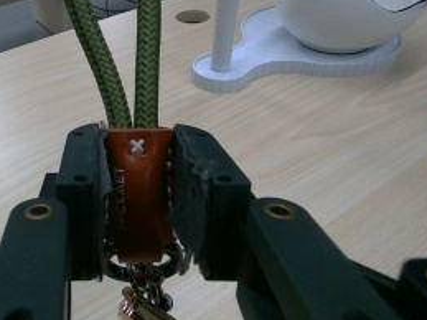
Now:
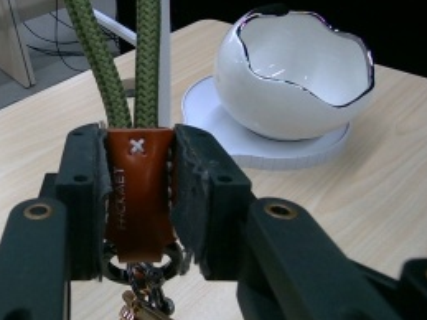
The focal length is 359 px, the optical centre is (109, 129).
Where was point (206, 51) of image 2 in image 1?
out of view
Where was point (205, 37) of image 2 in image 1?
out of view
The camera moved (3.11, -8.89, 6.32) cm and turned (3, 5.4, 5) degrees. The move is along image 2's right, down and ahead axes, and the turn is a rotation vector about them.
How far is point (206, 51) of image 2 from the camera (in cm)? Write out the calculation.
Same point in image 1: out of view, so can't triangulate
Depth: about 52.2 cm
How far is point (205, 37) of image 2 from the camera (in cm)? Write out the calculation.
Same point in image 1: out of view, so can't triangulate
Depth: about 56.3 cm
